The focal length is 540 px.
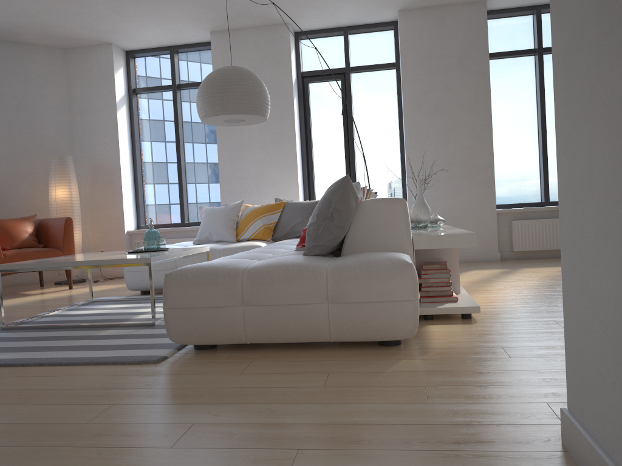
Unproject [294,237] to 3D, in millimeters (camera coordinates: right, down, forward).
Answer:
(-161, 46, 5392)

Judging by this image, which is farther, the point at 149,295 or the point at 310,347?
the point at 149,295

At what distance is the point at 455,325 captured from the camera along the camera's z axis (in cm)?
296

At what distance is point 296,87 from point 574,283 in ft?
19.3

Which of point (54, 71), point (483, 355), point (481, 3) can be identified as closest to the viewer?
point (483, 355)

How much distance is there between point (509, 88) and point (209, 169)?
3.94m

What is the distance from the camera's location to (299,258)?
2726 millimetres

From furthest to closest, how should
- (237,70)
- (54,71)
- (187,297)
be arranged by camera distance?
(54,71), (237,70), (187,297)

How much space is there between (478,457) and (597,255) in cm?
61

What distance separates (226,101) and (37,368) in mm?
2353

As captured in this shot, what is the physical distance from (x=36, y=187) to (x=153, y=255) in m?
3.98

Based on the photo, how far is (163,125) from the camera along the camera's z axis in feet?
23.9

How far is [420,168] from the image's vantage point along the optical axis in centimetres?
635

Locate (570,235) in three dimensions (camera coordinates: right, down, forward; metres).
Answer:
(0.64, 0.01, 1.32)

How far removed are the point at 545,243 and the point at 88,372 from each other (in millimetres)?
5313

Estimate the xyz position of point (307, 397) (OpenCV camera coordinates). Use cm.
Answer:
(-1, 59, 192)

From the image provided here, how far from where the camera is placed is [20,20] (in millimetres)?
5979

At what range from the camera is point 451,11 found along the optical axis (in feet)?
20.4

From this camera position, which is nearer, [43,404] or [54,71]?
[43,404]

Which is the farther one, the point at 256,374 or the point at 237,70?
the point at 237,70

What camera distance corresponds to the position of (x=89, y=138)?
6.96 metres

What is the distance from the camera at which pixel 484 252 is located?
6273 mm

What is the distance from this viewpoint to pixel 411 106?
6.33 metres
